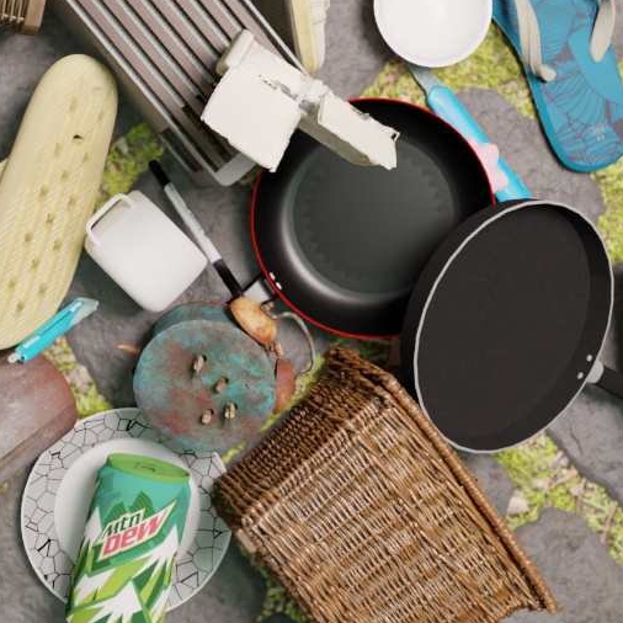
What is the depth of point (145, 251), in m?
0.931
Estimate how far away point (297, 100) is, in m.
0.801
